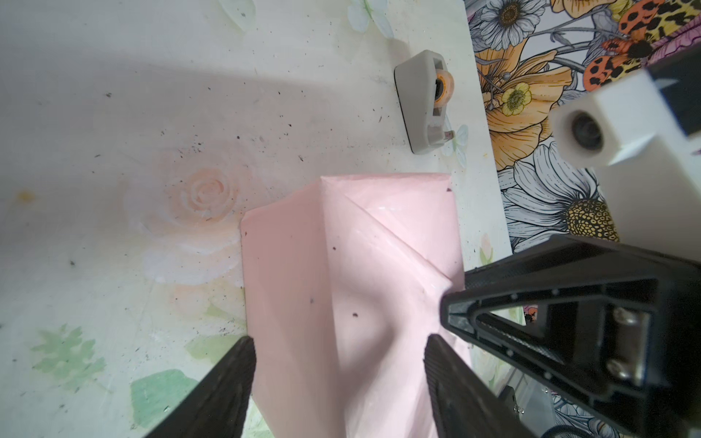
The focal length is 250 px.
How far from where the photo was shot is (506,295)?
116mm

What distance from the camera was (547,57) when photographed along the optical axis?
50.2 cm

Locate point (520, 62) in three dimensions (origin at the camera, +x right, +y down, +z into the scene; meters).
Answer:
(0.390, -0.301, 0.536)

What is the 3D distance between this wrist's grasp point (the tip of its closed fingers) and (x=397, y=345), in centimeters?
2.6

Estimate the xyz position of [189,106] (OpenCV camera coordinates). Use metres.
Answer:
(-0.114, -0.073, 0.184)

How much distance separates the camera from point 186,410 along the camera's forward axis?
0.205ft

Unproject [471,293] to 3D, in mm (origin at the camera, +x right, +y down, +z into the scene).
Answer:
(64, 38, 120)

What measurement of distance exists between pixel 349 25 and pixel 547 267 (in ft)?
1.02

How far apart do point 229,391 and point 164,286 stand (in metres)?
0.12

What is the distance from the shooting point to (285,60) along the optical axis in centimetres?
24.0

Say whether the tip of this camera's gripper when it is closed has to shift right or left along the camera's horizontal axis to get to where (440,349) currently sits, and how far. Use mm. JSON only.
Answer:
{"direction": "right", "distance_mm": 35}

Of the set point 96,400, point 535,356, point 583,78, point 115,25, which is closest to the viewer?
point 535,356

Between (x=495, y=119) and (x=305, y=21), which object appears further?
(x=495, y=119)

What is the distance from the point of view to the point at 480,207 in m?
0.47

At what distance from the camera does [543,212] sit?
55.0 cm

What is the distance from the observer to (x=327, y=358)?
0.314 ft

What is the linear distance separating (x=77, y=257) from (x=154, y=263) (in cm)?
3.6

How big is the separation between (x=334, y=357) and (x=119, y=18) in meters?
0.24

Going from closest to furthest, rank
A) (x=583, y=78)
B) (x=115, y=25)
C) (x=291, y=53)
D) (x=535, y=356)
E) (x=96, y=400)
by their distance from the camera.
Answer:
(x=535, y=356)
(x=96, y=400)
(x=115, y=25)
(x=291, y=53)
(x=583, y=78)

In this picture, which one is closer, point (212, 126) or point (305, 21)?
point (212, 126)

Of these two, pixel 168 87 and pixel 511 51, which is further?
pixel 511 51

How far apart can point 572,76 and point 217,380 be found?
0.70m

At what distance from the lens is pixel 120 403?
0.14 metres

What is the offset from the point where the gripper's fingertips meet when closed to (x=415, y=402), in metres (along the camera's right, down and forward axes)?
(0.033, 0.028, 0.015)

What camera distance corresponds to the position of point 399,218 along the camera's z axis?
109mm

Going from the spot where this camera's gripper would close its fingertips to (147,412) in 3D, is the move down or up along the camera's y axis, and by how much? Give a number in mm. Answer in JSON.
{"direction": "down", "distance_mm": 65}

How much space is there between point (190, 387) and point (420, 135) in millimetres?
340
